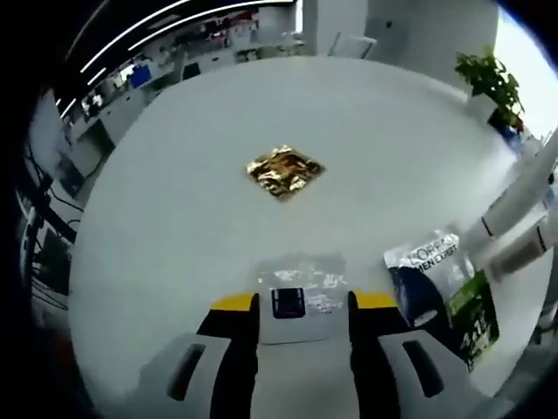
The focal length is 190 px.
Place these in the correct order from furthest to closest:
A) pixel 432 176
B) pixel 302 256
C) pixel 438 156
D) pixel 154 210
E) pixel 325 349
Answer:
pixel 438 156 > pixel 432 176 > pixel 154 210 > pixel 302 256 > pixel 325 349

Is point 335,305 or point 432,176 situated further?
point 432,176

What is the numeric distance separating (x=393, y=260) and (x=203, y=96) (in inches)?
20.88

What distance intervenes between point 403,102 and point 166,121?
558 mm

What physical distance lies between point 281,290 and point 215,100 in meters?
0.41

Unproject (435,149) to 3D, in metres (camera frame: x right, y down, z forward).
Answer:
(0.230, -0.108, 0.228)

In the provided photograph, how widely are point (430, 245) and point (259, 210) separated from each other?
0.17 m

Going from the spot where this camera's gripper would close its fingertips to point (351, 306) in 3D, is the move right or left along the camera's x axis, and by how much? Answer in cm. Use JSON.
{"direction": "right", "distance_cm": 3.2}

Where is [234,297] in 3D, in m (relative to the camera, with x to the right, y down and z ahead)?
(-0.037, 0.049, 0.097)

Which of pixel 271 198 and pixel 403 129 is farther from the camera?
pixel 403 129

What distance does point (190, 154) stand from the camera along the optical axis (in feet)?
0.73

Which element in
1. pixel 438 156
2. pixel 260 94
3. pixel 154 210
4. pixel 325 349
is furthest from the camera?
pixel 260 94

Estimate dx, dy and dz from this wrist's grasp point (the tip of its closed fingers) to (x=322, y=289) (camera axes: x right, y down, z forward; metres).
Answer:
(0.021, 0.004, 0.003)

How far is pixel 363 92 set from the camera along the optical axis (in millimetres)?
339

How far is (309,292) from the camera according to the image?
0.13m

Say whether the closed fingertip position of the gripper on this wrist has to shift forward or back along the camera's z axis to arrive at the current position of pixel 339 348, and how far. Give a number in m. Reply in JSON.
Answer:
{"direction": "back", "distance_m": 0.021}

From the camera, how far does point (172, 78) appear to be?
1.20 meters

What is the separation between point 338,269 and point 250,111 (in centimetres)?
29.0

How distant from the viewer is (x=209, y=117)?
0.929 feet

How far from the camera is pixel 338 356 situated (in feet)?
0.33

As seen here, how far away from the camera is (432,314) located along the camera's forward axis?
0.10 m

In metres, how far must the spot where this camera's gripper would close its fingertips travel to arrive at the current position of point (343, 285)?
0.04

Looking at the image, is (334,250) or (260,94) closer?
(334,250)

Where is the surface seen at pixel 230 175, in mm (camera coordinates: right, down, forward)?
(-73, -43, 194)

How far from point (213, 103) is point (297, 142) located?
263 mm

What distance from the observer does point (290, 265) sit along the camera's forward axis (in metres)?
0.14

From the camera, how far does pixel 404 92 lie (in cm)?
39.0
